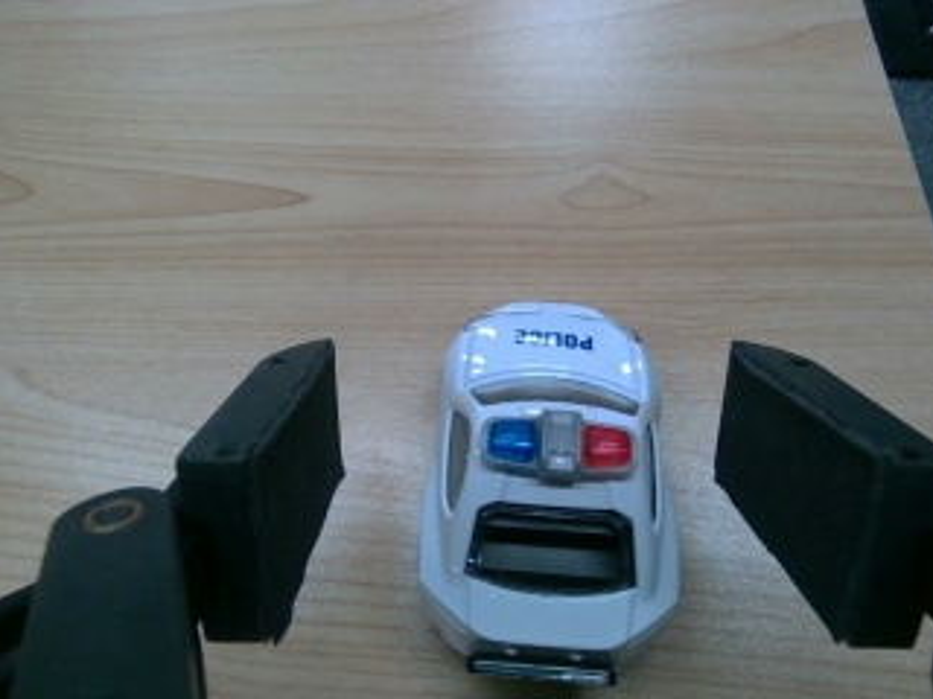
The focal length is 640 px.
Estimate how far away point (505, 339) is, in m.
0.117
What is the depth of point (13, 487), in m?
0.128
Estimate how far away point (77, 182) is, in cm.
16.3
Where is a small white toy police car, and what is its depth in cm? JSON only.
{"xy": [549, 560], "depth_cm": 9.4}
